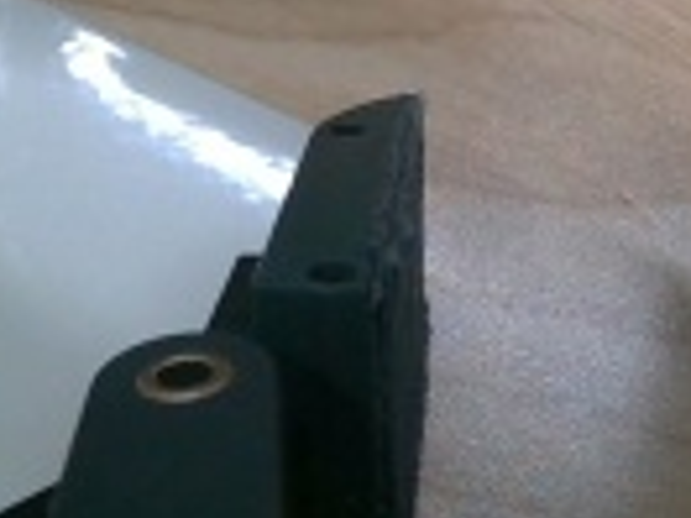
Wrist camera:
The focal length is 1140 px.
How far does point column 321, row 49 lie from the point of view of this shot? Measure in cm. Its depth is about 12.6 cm.
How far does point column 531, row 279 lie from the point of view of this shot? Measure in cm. Its depth is about 11.3 cm.
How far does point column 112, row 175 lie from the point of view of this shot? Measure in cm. Its depth is about 11.9 cm.
